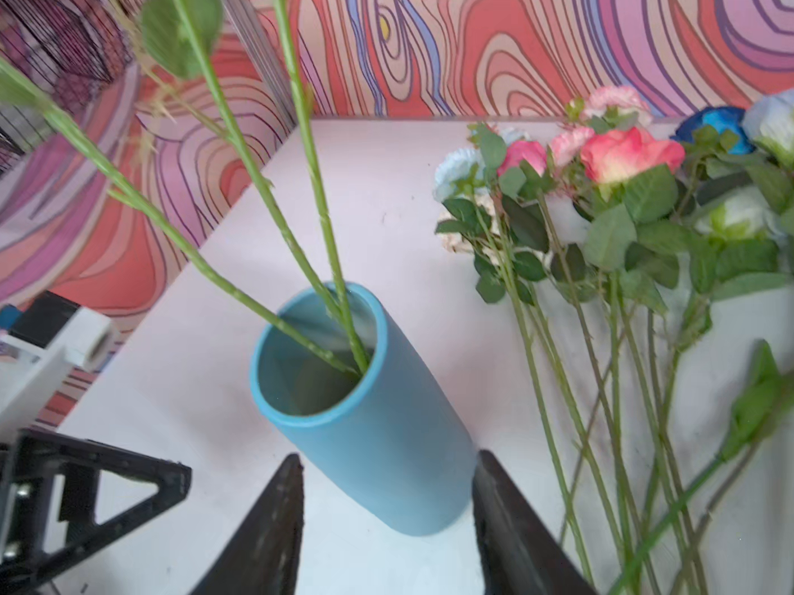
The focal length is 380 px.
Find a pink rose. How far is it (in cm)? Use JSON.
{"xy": [618, 155], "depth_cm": 37.5}
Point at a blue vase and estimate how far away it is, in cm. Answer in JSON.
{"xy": [378, 430], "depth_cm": 17.7}
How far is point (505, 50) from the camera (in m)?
0.549
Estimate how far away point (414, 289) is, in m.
0.454
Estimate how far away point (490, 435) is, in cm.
33.4
